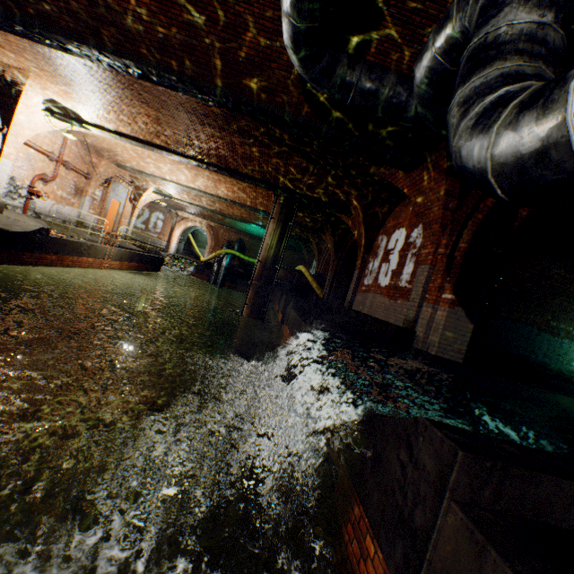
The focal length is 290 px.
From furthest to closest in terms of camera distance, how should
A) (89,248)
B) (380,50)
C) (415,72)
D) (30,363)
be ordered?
(89,248) > (30,363) > (380,50) > (415,72)

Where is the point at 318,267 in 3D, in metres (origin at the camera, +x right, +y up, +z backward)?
(2.36, 1.43, -21.28)

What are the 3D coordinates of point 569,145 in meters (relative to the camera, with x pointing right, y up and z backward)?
(1.16, 0.58, -1.18)

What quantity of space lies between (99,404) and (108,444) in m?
2.26

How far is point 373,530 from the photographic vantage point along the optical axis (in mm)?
2158

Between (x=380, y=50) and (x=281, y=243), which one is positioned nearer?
(x=380, y=50)

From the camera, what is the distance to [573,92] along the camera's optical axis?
44.8 inches

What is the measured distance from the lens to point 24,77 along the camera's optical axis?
8977mm

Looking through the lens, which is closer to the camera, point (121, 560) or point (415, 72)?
point (415, 72)

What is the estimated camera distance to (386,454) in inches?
90.2

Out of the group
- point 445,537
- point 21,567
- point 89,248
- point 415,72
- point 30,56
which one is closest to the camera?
point 445,537

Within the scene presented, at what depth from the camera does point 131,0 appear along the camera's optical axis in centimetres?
482

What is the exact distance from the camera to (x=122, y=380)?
12742 mm

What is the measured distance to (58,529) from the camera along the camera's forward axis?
582 cm

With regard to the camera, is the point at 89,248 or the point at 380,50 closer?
the point at 380,50

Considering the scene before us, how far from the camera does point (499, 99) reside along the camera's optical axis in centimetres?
171

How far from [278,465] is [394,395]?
324cm

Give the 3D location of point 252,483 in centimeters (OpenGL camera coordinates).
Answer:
(-89, -510, -744)

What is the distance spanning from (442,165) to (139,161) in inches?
566

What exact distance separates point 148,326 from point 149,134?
14.1m

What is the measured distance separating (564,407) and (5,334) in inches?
660

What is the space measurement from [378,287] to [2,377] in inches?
503

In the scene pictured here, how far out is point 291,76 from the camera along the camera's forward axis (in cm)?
536
